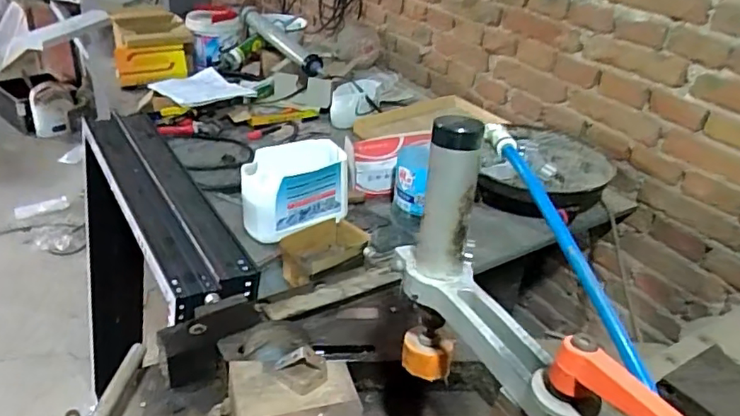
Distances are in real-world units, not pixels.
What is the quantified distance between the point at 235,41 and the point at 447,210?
1740 mm

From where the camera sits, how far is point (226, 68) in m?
1.883

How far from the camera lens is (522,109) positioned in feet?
5.149

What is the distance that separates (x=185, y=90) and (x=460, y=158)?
1540 mm

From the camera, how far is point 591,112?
1401 millimetres

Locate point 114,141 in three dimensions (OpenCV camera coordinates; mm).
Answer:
(-574, -151, 1269)

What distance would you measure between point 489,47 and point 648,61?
505mm

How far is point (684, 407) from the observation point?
0.573 meters

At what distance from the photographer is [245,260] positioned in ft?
3.020

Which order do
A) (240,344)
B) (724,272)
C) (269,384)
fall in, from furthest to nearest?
(724,272) > (240,344) > (269,384)

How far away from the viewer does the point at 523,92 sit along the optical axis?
1564 mm

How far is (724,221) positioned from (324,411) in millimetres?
1091

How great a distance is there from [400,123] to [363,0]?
78.0cm

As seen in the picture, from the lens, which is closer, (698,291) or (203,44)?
(698,291)

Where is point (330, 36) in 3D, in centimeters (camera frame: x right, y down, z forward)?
(-16.9, -73.7, 241.9)

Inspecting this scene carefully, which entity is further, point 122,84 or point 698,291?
point 122,84

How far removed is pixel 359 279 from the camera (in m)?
0.710

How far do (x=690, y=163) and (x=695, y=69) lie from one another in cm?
19.9

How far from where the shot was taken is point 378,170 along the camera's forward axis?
4.199 feet

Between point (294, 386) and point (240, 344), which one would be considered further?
point (240, 344)

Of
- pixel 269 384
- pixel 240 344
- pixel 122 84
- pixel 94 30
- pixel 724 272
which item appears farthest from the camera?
pixel 94 30

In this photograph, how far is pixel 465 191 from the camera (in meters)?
0.404

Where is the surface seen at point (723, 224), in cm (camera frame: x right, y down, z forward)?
(74.9, 3.5, 119.3)
